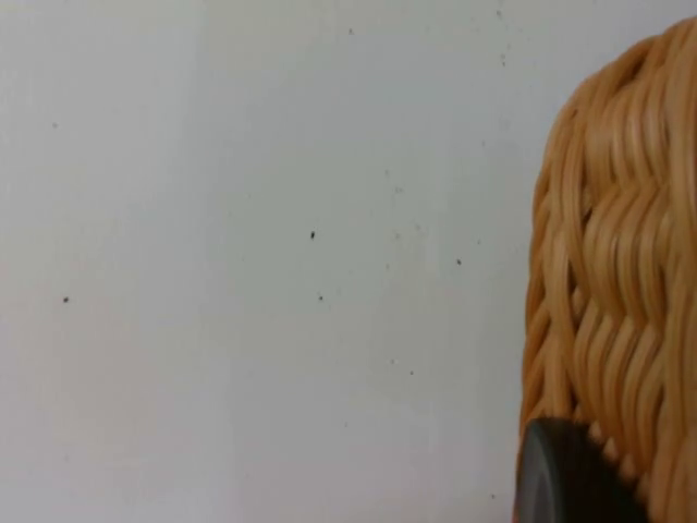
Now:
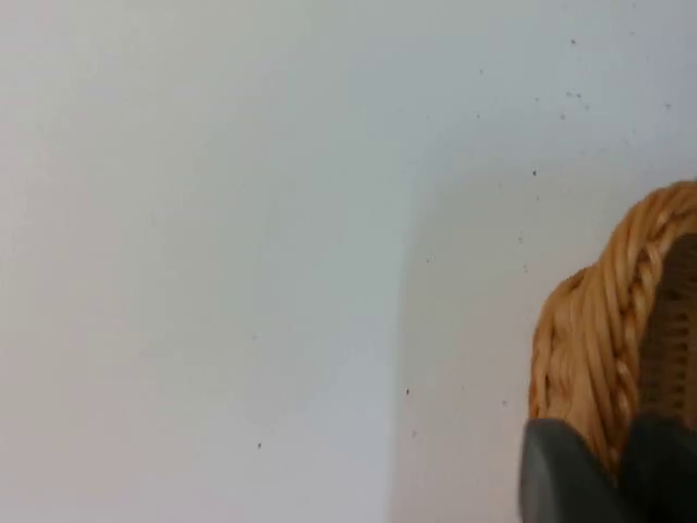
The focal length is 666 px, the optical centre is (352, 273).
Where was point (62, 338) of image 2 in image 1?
out of view
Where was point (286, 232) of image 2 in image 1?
out of view
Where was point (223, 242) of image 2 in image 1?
out of view
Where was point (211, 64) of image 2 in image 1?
out of view
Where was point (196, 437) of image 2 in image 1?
out of view
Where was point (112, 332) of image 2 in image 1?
out of view
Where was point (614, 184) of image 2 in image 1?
out of view
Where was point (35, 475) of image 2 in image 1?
out of view
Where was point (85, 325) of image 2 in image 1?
out of view
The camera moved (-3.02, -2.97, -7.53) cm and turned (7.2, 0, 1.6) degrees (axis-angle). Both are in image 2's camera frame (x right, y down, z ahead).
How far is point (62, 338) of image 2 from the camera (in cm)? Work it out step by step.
Match in image 1: out of view, so can't triangulate
Estimated depth: about 18.9 cm
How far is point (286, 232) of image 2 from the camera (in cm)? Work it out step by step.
Match in image 1: out of view, so can't triangulate
Estimated depth: about 21.0 cm
